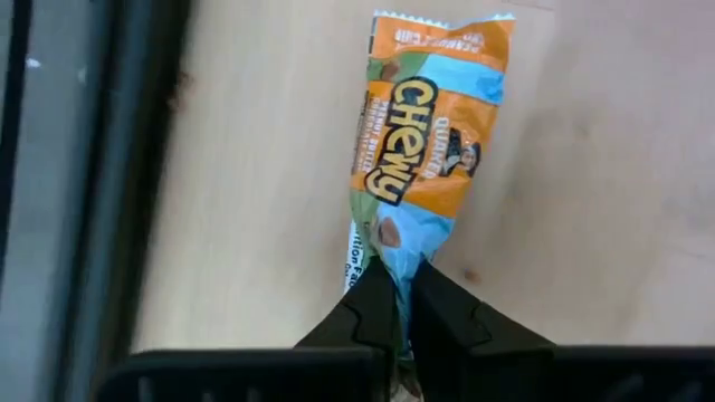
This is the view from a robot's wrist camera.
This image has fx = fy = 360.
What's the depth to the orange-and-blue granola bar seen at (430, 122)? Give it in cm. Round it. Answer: Approx. 9 cm.
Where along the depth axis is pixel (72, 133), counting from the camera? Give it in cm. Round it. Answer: Approx. 11 cm.
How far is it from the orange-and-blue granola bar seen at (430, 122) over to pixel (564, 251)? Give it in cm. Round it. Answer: Approx. 6 cm.
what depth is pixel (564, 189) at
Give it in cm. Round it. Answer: Approx. 10 cm.
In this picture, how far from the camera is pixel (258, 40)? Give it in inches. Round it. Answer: Approx. 4 in.
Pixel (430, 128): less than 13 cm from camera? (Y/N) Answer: Y.
